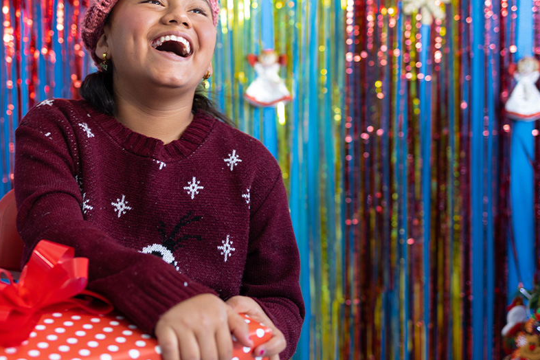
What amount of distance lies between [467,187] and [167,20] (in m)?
1.68

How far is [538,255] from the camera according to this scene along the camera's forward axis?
2470mm

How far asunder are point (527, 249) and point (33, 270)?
7.03 ft

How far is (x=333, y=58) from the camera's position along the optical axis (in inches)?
102

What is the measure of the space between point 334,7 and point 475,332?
1377 mm

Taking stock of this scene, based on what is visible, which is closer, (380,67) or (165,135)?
(165,135)

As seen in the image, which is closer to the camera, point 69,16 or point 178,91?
point 178,91

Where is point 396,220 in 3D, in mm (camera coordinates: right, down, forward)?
(495, 159, 2569)

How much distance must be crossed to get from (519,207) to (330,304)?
2.67 feet

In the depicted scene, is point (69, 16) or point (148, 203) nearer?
point (148, 203)

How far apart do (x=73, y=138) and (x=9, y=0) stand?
156cm

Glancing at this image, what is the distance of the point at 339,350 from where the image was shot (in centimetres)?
264

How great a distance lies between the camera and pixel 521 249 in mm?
2482

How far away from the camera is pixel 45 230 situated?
91cm

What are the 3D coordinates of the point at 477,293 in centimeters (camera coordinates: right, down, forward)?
(80, 43, 254)

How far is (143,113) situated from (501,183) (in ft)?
5.56

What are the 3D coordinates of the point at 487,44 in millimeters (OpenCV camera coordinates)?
(820, -512, 2470)

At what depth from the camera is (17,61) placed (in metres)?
2.44

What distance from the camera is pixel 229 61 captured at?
2.61 m

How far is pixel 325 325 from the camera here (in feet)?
8.65

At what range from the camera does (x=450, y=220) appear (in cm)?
254
